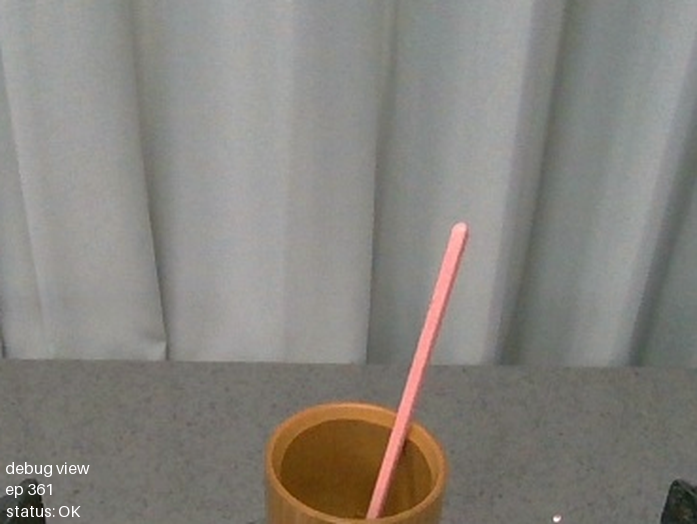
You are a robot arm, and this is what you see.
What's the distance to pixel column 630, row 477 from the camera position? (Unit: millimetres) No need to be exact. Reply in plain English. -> 527 millimeters from the camera.
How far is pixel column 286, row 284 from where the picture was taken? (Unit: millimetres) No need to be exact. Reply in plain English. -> Approximately 599 millimeters.
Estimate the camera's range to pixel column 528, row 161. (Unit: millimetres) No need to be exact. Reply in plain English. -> 602 millimeters, roughly.
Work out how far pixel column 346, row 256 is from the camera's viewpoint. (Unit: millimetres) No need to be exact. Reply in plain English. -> Approximately 600 millimeters.
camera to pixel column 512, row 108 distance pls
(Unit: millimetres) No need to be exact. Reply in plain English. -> It's 562 millimeters away.
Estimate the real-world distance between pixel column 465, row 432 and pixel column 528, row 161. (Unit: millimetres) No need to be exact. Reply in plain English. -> Somewhere around 213 millimeters.
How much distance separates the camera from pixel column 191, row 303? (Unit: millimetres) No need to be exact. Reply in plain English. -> Depth: 626 millimeters.
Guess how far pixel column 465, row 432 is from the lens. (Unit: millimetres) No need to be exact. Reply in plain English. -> Roughly 561 millimeters from the viewpoint.
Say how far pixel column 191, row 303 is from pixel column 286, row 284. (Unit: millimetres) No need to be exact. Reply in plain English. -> 88 millimeters or so.
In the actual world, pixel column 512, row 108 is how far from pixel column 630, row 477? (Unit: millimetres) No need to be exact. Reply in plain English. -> Estimated: 271 millimeters.
